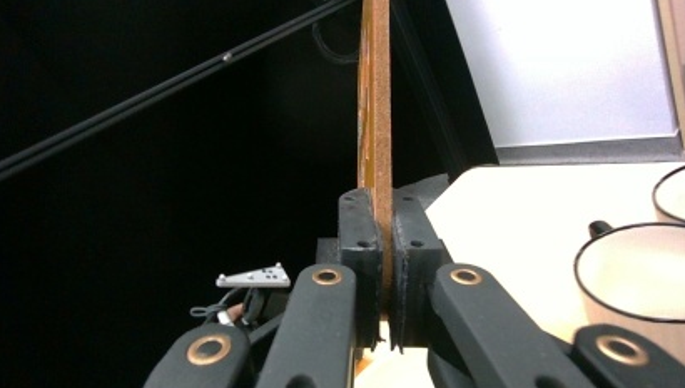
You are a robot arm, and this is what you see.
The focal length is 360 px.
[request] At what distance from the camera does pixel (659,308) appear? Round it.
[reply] 25 centimeters
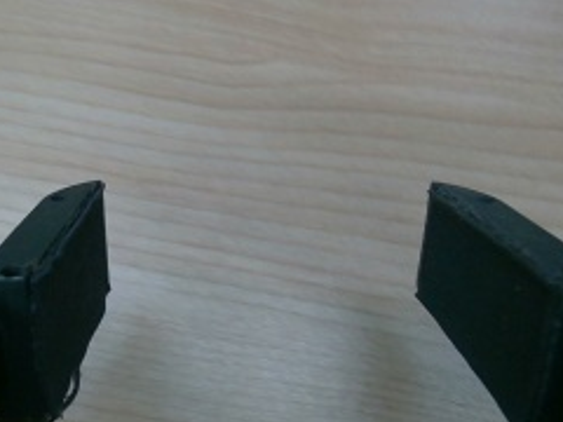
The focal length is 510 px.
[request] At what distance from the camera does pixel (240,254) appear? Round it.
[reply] 13 centimeters
